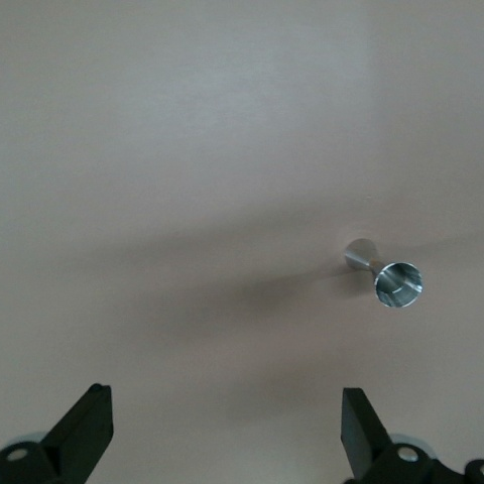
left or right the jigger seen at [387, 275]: Right.
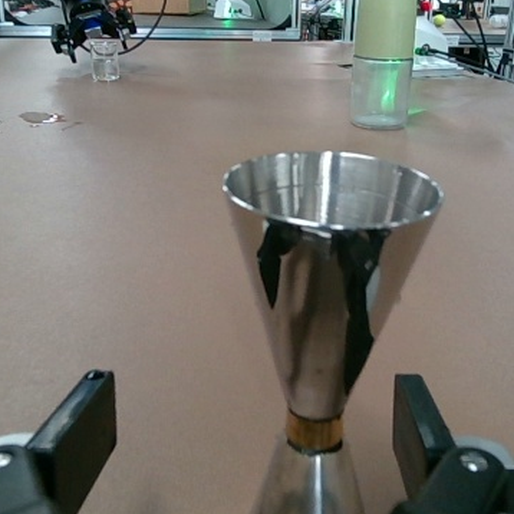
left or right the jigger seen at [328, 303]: Right.
